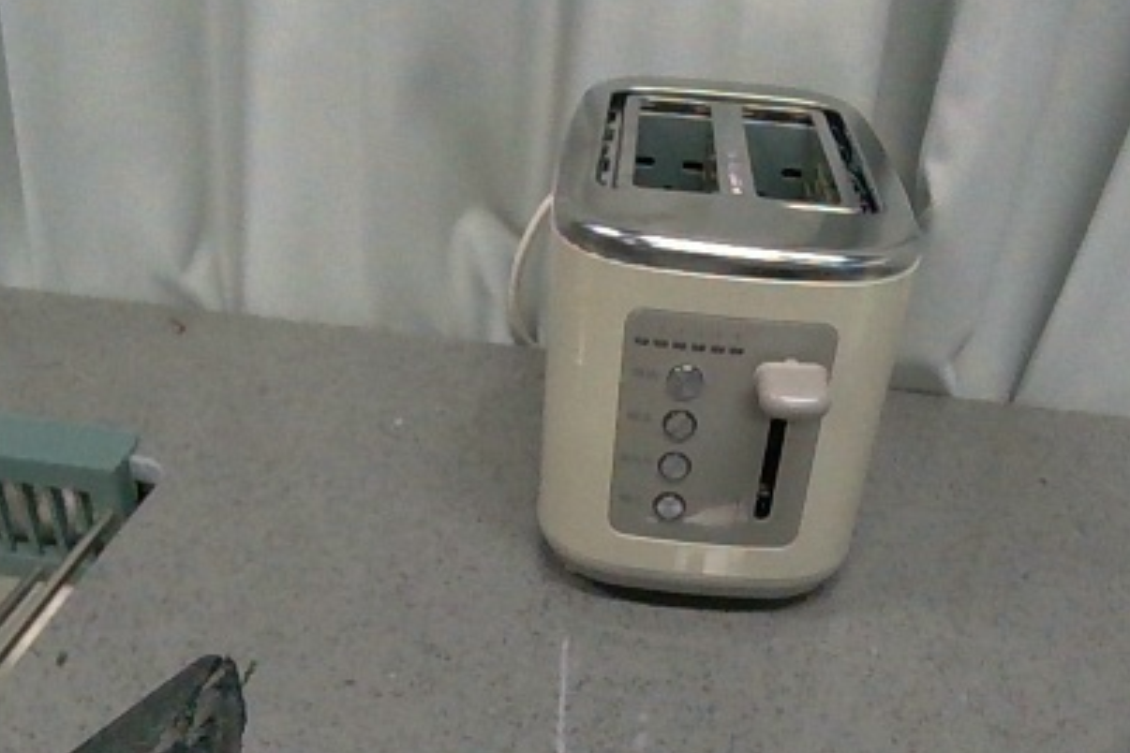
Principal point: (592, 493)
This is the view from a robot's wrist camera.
1. Suppose the camera sits at the origin with axes x right, y down, z forward. Where, in centimetres, is the cream toaster?
[5.4, -9.1, 42.5]
